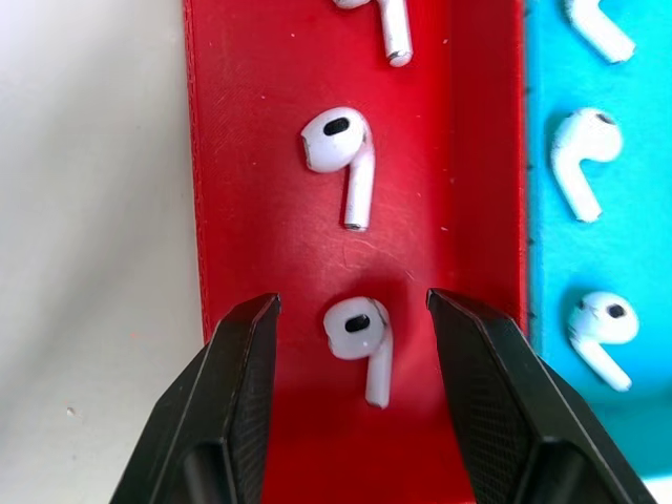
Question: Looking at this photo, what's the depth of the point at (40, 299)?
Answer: Approximately 4.5 in.

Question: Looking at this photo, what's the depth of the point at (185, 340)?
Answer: Approximately 4.7 in.

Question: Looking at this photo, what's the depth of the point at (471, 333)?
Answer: Approximately 3.0 in.

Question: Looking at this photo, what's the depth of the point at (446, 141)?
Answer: Approximately 4.7 in.

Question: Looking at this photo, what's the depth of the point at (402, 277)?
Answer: Approximately 4.7 in.

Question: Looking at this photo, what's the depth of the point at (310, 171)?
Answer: Approximately 4.6 in.

